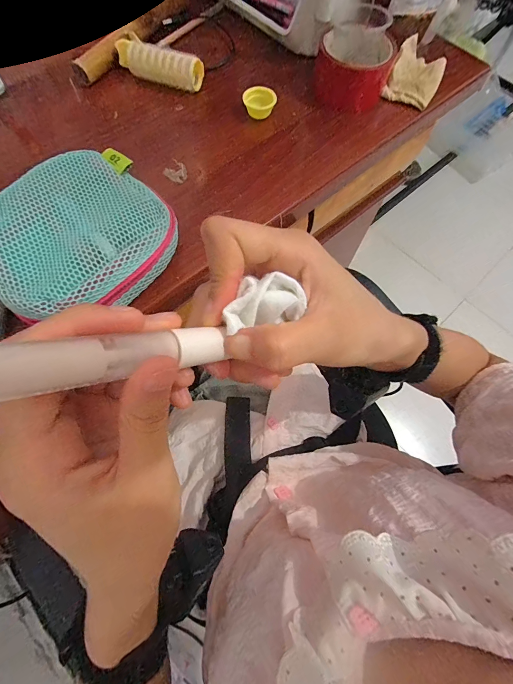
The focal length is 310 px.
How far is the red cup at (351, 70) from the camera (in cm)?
37.7
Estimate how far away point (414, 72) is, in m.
0.378
